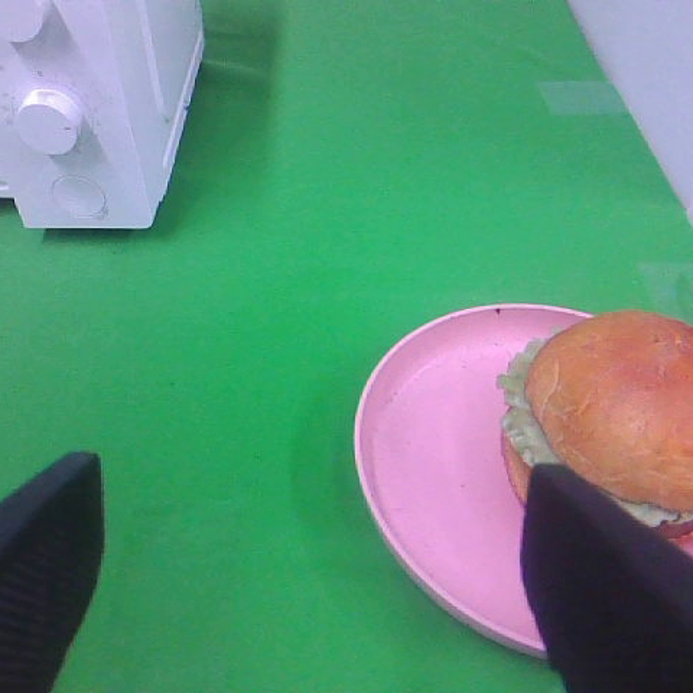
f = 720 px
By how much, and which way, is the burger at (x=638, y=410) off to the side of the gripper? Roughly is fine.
Right by 143 millimeters.
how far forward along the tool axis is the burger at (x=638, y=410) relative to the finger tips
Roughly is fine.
180 millimeters.
